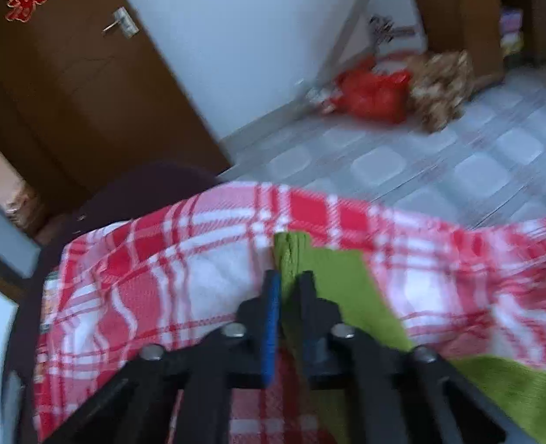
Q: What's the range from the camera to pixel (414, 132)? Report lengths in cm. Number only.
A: 96.4
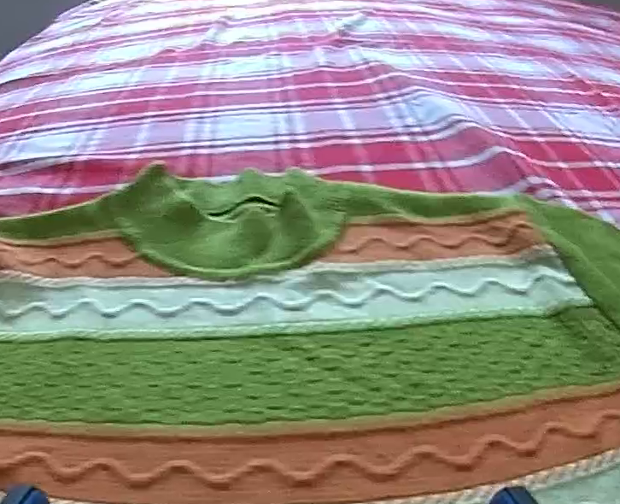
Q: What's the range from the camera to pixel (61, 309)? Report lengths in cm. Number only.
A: 23.7
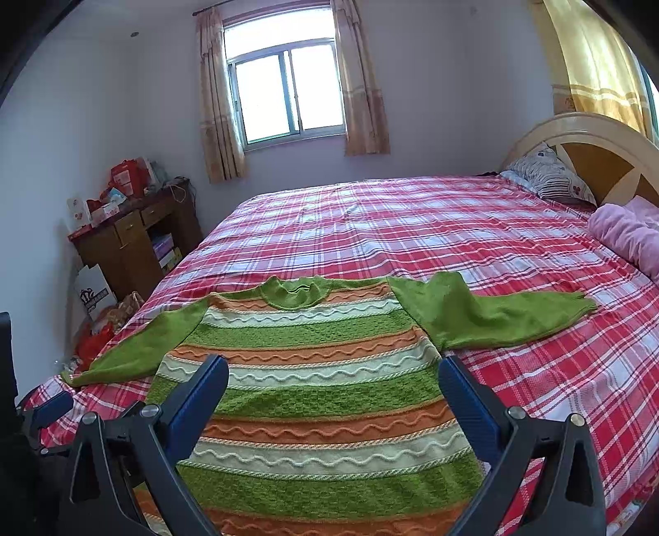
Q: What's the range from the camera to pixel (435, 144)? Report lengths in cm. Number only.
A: 184.3
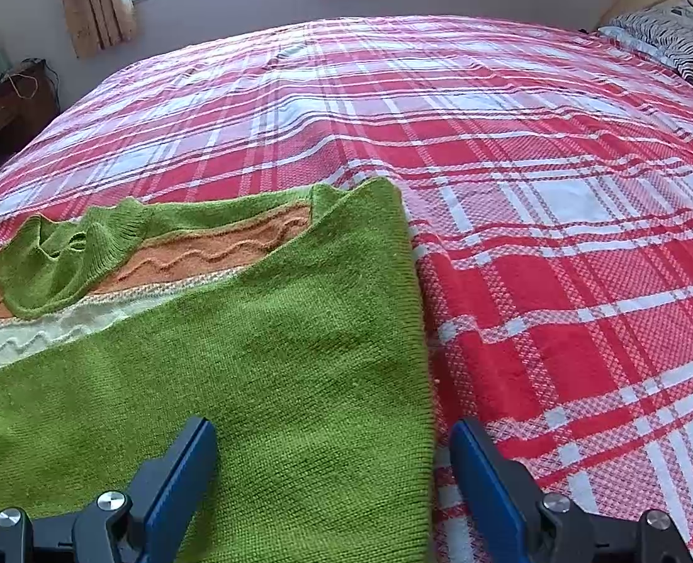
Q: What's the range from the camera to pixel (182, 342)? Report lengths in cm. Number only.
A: 13.9
